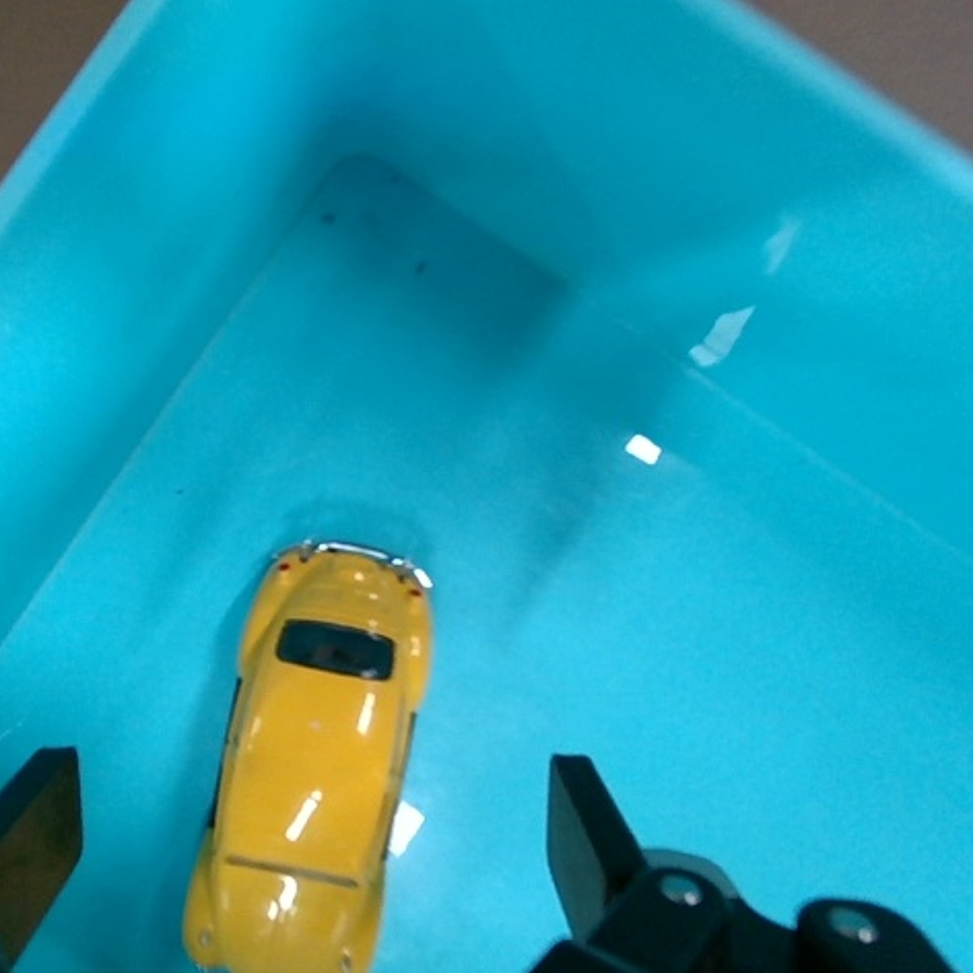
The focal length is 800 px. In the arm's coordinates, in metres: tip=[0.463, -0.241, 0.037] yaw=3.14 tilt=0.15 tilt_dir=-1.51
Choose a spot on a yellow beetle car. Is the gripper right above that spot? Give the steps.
Yellow beetle car: pixel (283, 899)
Spot straight below the gripper: (325, 752)
Offset right in the image: about -0.010 m
Offset up in the image: about -0.033 m
Image right, in the arm's axes = (cos(yaw), sin(yaw)) = (cos(3.14), sin(3.14)) = (-1.000, 0.002)
Image up, in the arm's axes = (-sin(yaw), cos(yaw)) = (-0.002, -1.000)
Move = offset right * image right + offset up * image up = -0.010 * (-1.000, 0.002) + (-0.033) * (-0.002, -1.000) = (0.010, 0.033) m
Target = tip + move = (0.463, -0.241) + (0.010, 0.033) = (0.473, -0.208) m
Length of the move = sqrt(0.010^2 + 0.033^2) = 0.034 m
Lined up (within 0.02 m)? 0.034 >= 0.02, so no
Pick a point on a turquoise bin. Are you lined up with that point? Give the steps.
Turquoise bin: pixel (563, 293)
Spot straight below the gripper: (325, 752)
Offset right in the image: about 0.064 m
Offset up in the image: about 0.111 m
Image right, in the arm's axes = (cos(yaw), sin(yaw)) = (cos(3.14), sin(3.14)) = (-1.000, 0.002)
Image up, in the arm's axes = (-sin(yaw), cos(yaw)) = (-0.002, -1.000)
Move = offset right * image right + offset up * image up = 0.064 * (-1.000, 0.002) + 0.111 * (-0.002, -1.000) = (-0.064, -0.111) m
Target = tip + move = (0.463, -0.241) + (-0.064, -0.111) = (0.399, -0.352) m
Length of the move = sqrt((-0.064)^2 + (-0.111)^2) = 0.128 m
Lined up (within 0.02 m)? 0.128 >= 0.02, so no
